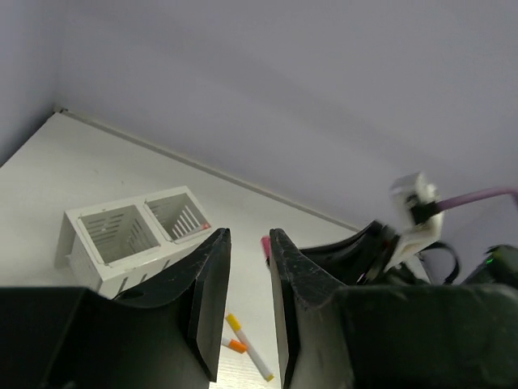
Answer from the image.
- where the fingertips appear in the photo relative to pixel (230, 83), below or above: Below.
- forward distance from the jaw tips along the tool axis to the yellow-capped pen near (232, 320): 0.097 metres.
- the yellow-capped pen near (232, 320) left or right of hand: Left.
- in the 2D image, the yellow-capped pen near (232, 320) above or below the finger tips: Below.
